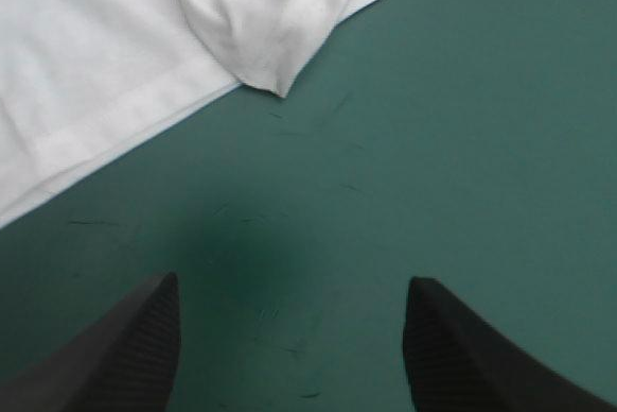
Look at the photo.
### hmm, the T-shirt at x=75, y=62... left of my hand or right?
Left.

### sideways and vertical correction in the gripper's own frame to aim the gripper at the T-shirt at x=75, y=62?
Left by 10.6 centimeters, then up by 3.3 centimeters.

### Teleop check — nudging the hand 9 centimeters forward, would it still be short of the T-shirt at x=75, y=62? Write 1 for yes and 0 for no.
1

